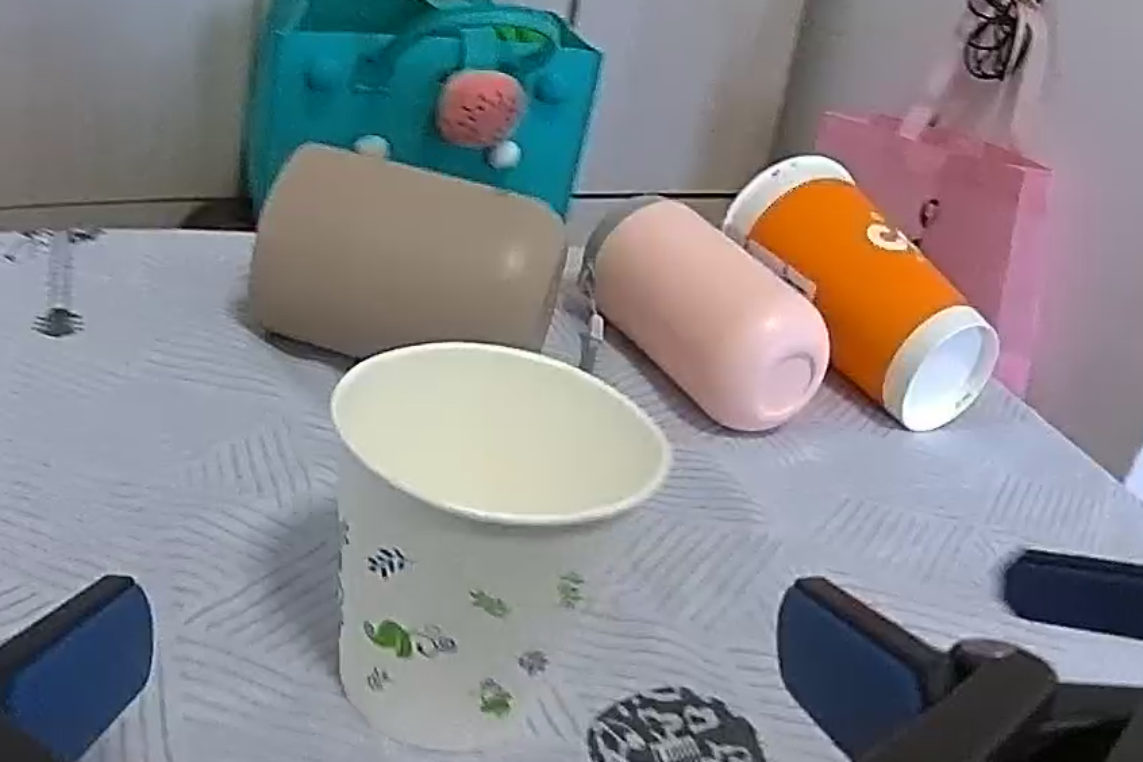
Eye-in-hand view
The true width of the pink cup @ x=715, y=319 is six centimetres.
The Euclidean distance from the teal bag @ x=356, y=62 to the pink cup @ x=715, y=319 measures fifty centimetres.
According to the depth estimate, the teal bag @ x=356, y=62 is seventy-nine centimetres from the camera.
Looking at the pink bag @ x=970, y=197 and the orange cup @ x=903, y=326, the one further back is the pink bag.
